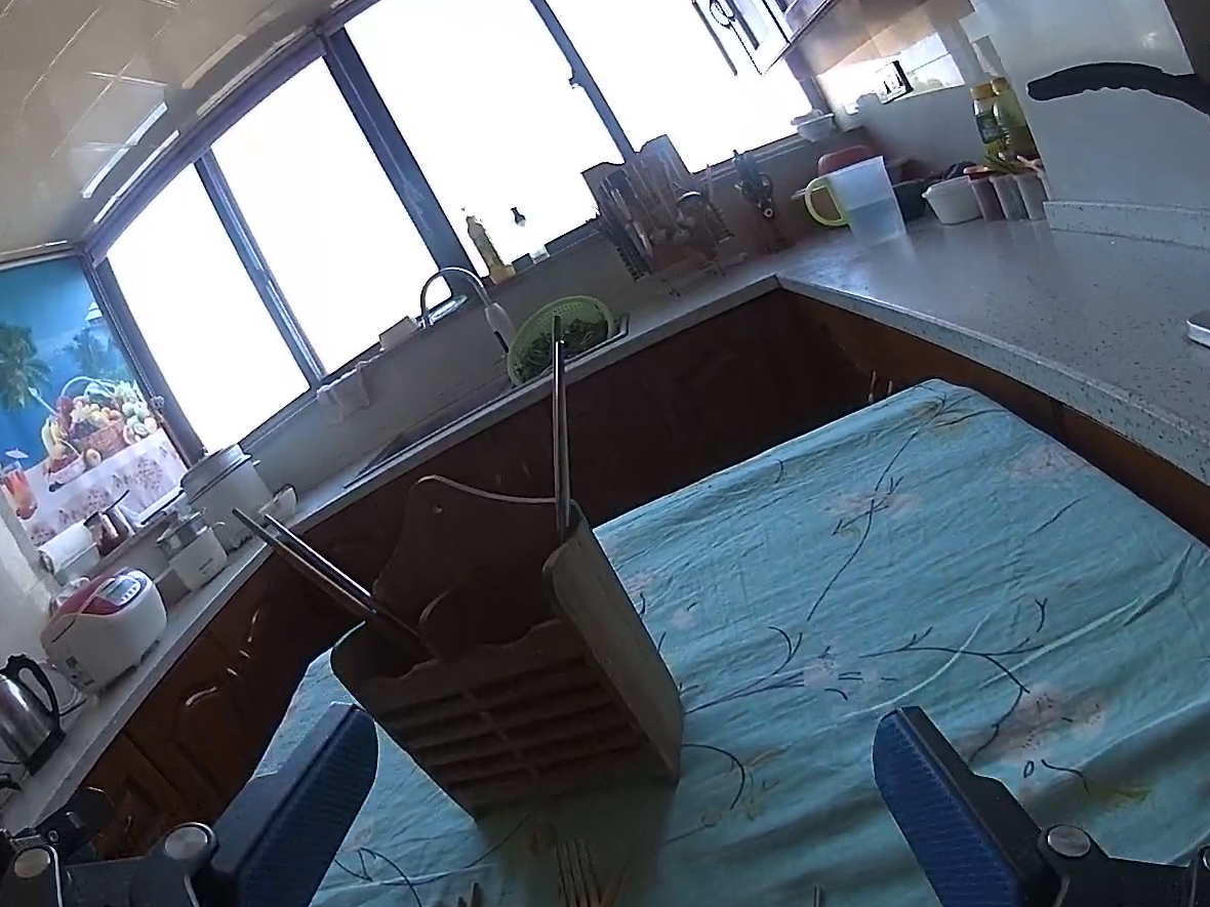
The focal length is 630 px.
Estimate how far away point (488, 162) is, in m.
1.71
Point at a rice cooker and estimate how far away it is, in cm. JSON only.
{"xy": [114, 620], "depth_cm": 99.4}
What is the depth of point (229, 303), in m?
1.85
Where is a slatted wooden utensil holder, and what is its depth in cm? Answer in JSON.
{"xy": [541, 689], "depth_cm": 29.2}
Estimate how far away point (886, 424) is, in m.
0.52
